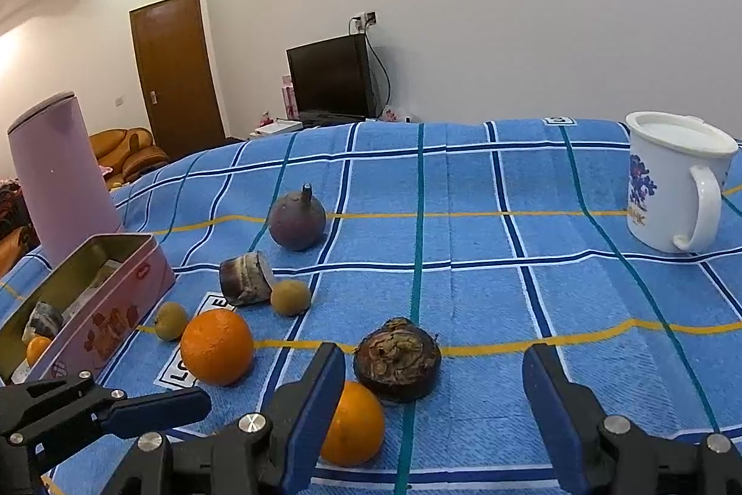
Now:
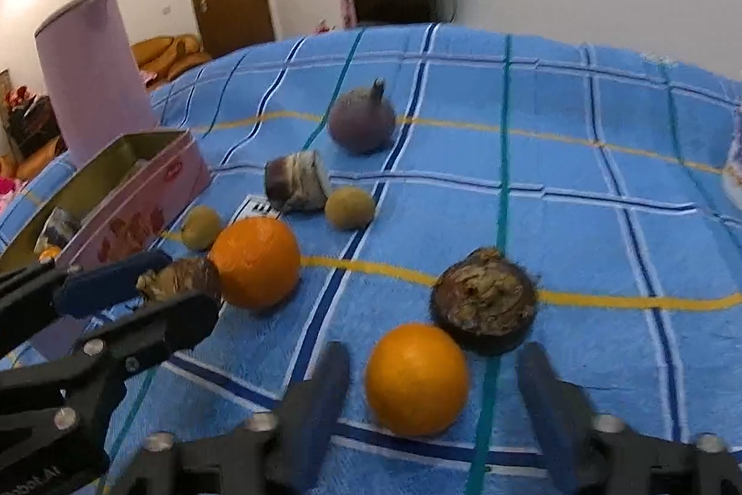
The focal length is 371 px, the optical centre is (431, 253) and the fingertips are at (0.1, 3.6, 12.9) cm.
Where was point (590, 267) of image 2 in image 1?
[493, 322]
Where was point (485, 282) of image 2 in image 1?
[389, 344]
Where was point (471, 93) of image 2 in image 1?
[390, 184]
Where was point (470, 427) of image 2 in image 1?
[393, 457]
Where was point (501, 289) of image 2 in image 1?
[403, 348]
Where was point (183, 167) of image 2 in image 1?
[151, 269]
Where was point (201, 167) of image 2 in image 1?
[165, 268]
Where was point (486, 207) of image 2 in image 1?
[404, 284]
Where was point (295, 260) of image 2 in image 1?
[249, 343]
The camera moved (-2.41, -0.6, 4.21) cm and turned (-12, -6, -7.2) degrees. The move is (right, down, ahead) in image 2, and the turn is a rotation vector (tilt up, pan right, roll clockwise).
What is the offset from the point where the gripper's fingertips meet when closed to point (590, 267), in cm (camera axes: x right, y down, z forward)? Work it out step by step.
In image 1: (493, 322)
Lens distortion: too large to triangulate
Estimated depth ≈ 17.3 cm
Right of the camera ≈ 7.9 cm
Down from the camera ≈ 0.7 cm
Offset = (right, down, depth) − fingertips = (7.9, 0.7, 17.3) − (0.1, 3.6, 12.9) = (7.8, -2.9, 4.4) cm
Between the fingers? no
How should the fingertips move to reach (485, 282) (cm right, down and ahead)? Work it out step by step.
In image 1: (389, 344)
Lens distortion: small
Corrected for the turn = (389, 344) rotated by (12, 6, 7.2) degrees = (423, 261)
Disparity in x = 423 − 485 = -62 px
Pixels from centre = 423 − 431 = -8 px
Depth = (focal length × move right − pixels from centre × move ahead) ÷ disparity = (371 × (-2.41) − (-8) × 4.21) ÷ (-62) = (-894.11 − (-33.68)) ÷ (-62) = -860.43 ÷ (-62) = 13.9 cm
Right of the camera = (x − centre x) × depth ÷ focal length = (485 − 431) × 13.9 ÷ 371 = 2.0 cm
Down from the camera = (y − centre y) × depth ÷ focal length = (282 − 253) × 13.9 ÷ 371 = 1.1 cm
Offset = (right, down, depth) − fingertips = (2.0, 1.1, 13.9) − (0.1, 3.6, 12.9) = (1.9, -2.5, 1.0) cm
Between the fingers? no
